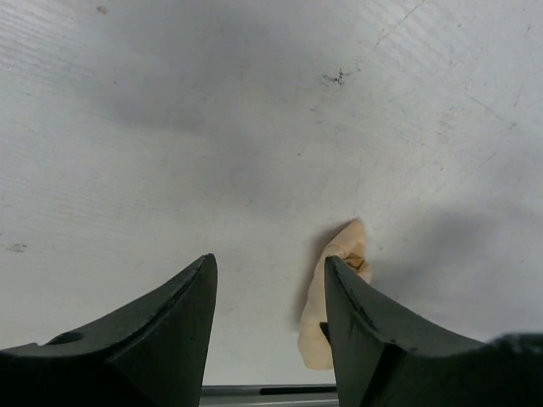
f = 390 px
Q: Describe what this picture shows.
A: A black two-fingered gripper is over a scuffed white surface, with a soft-looking beige item lying partly behind its right finger.
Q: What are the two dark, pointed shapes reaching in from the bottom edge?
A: The gripper's fingers
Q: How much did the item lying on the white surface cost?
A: The photo can't show what it cost.
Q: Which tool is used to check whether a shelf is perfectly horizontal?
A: A spirit level
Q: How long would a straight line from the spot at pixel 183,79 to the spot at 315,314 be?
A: 0.190 m.
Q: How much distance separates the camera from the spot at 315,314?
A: 0.285 m.
